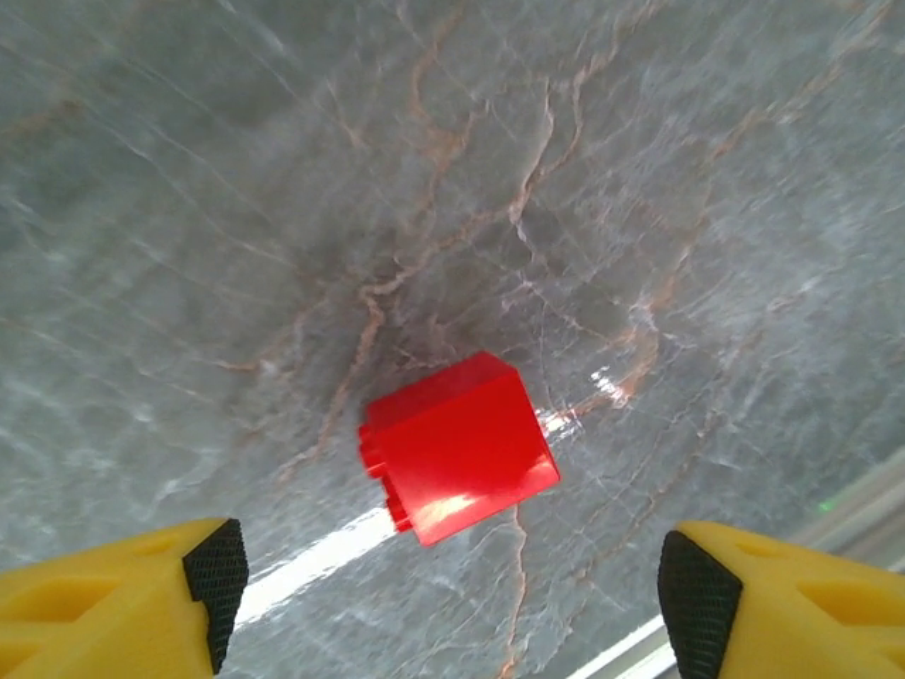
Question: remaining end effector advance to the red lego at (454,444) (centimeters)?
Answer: 3.9

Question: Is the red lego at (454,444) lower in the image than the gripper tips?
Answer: no

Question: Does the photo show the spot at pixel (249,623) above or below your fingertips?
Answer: below

